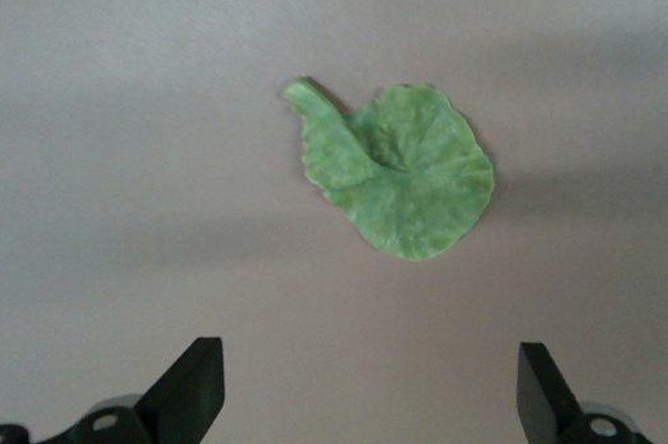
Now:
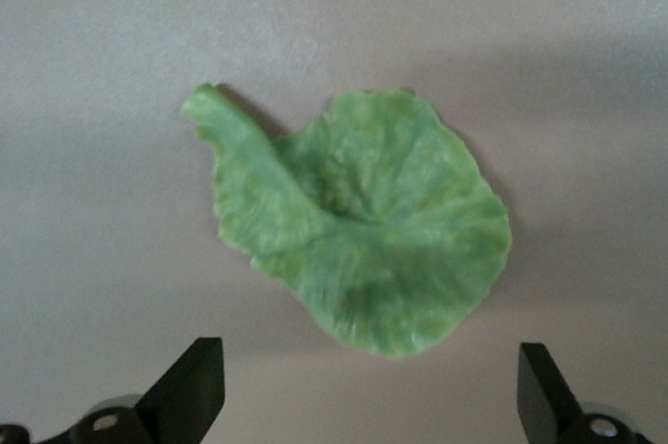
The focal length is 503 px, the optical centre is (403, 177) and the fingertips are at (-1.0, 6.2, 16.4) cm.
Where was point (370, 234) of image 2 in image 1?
[402, 179]
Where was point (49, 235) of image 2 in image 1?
[185, 174]
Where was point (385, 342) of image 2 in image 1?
[408, 250]
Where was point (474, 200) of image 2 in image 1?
[471, 158]
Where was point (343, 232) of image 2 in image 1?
[385, 177]
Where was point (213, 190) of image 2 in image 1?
[303, 146]
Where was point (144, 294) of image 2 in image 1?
[248, 215]
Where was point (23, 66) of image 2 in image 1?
[173, 59]
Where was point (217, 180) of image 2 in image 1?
[306, 140]
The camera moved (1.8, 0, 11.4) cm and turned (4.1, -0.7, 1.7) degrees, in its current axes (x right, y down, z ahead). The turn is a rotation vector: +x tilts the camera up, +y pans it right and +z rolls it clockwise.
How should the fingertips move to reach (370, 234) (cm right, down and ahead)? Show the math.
In image 1: (402, 179)
Lens distortion: small
Without the rotation = (402, 179) rotated by (-4.1, 0.7, -1.7) degrees = (409, 215)
Shift in x = 409 - 370 = 39 px
Pixels from centre = 409 - 403 = 6 px
Depth = (focal length · move right - pixels from centre · move ahead) / shift = (503 · 1.8 - 6 · 11.4) / 39 = (905.4 - 68.4) / 39 = 837 / 39 = 21.5 cm
Right of the camera = (x - centre x) · depth / focal length = (370 - 403) · 21.5 / 503 = -1.4 cm
Down from the camera = (y - centre y) · depth / focal length = (234 - 177) · 21.5 / 503 = 2.4 cm
Offset = (right, down, depth) - fingertips = (-1.4, 2.4, 21.5) - (-1.0, 6.2, 16.4) = (-0.4, -3.8, 5.1) cm
Between the fingers? no
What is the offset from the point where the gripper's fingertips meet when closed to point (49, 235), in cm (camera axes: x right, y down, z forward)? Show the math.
In image 1: (185, 174)
Lens distortion: small
Without the rotation = (185, 174) rotated by (-4.1, 0.7, -1.7) degrees = (192, 216)
Shift in x = 192 - 49 = 143 px
Pixels from centre = 192 - 403 = -211 px
Depth = (focal length · move right - pixels from centre · move ahead) / shift = (503 · 1.8 - (-211) · 11.4) / 143 = (905.4 - (-2405.4)) / 143 = 3310.8 / 143 = 23.2 cm
Right of the camera ≈ -16.5 cm
Down from the camera ≈ 2.7 cm
Offset = (right, down, depth) - fingertips = (-16.5, 2.7, 23.2) - (-1.0, 6.2, 16.4) = (-15.5, -3.5, 6.8) cm
Between the fingers? no
